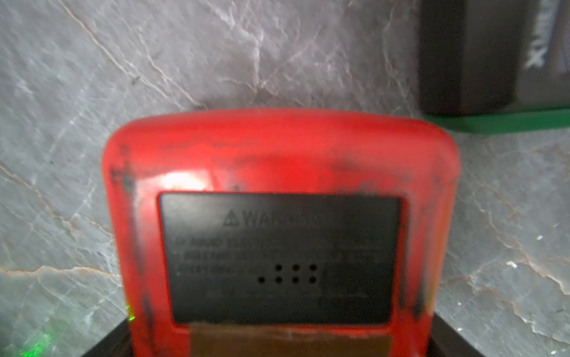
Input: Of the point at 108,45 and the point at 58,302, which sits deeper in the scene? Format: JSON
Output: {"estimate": "point at 58,302"}
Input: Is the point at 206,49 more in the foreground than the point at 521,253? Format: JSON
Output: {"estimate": true}
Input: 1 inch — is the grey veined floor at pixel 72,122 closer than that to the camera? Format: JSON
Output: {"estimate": false}
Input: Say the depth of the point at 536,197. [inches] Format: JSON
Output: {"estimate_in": 3.4}
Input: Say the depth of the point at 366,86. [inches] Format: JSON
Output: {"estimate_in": 2.9}
